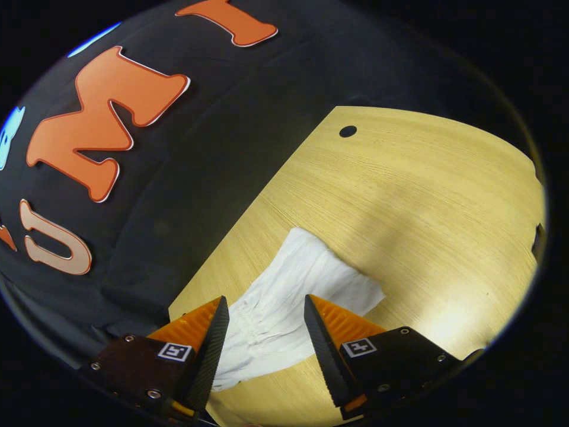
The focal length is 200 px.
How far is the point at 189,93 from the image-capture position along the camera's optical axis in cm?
32.8

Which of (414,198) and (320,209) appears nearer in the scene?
(414,198)

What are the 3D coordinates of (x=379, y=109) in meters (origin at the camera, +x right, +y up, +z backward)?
(0.279, 0.335, -0.430)

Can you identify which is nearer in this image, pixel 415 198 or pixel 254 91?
pixel 415 198

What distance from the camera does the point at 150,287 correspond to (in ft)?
1.864

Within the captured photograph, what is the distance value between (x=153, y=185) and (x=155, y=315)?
2.334 feet

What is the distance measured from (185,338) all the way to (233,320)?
367mm

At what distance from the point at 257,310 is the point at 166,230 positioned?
37.1cm

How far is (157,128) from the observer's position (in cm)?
33.3

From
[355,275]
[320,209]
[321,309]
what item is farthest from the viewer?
[320,209]

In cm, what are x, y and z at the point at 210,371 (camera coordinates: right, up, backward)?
(-3.4, -9.2, -6.2)

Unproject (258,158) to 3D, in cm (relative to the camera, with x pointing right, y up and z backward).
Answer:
(-6.9, 17.9, -53.0)

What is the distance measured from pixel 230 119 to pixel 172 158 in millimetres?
181

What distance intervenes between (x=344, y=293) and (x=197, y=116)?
1.663 ft

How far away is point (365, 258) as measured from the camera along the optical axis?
0.299 meters

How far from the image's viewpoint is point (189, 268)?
62.0cm

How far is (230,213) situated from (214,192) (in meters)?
0.098

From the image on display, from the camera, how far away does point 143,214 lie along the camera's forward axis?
0.431m

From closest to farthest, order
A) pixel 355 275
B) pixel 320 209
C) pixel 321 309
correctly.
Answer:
pixel 321 309 < pixel 355 275 < pixel 320 209

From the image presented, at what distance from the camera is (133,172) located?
13.95 inches

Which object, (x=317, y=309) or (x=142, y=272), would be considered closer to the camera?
(x=317, y=309)

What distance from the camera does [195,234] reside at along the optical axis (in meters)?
0.558

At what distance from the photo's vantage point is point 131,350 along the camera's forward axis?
0.042 m
